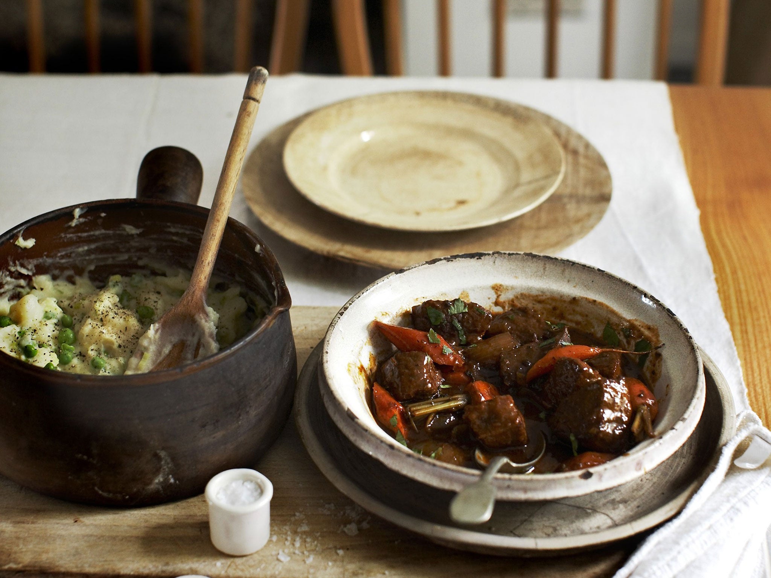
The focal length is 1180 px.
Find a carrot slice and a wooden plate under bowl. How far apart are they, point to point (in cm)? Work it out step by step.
Carrot slice: at (421, 343), depth ≈ 78.6 cm
Wooden plate under bowl: at (520, 518), depth ≈ 69.4 cm
Offset in the image plane ≈ 11.3 cm
Depth offset = 78.6 - 69.4 = 9.2 cm
Straight-line distance = sqrt(offset in the image plane^2 + depth offset^2) = sqrt(11.3^2 + 9.2^2) = 14.6 cm
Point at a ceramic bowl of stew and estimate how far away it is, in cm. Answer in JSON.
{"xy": [556, 308], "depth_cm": 82.7}
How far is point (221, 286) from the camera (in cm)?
84.5
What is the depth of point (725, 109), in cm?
120.6
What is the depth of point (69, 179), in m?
1.101
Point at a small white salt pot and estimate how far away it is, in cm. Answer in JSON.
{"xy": [239, 517], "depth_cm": 68.1}
